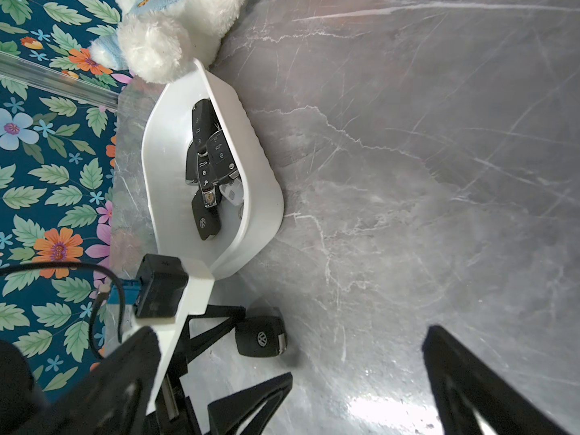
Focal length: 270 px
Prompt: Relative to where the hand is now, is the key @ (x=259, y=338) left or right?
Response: left

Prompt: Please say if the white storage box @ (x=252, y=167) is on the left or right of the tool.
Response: left

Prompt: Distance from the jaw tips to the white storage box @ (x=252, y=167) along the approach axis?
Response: roughly 17.1 cm

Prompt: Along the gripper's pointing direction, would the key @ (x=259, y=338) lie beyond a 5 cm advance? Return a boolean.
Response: true

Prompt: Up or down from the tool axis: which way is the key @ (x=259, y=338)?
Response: down

